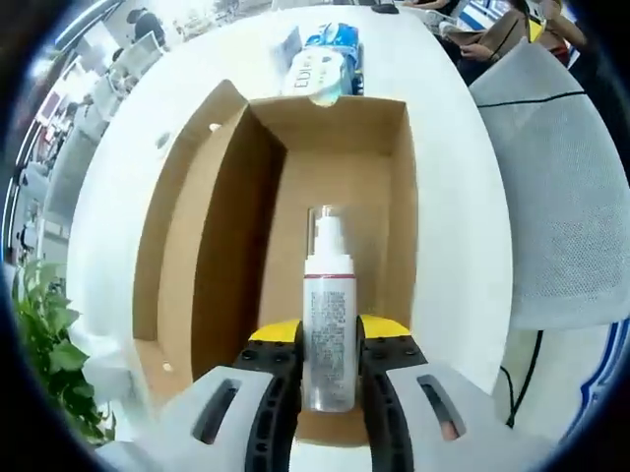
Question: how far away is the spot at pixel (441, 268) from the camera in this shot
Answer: approx. 0.204 m

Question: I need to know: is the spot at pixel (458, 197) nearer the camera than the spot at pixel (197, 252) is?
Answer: no

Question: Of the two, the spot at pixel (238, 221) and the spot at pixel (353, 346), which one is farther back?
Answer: the spot at pixel (238, 221)

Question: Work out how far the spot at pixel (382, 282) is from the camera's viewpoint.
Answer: approx. 0.204 m

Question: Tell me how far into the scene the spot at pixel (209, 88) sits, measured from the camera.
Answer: approx. 0.323 m

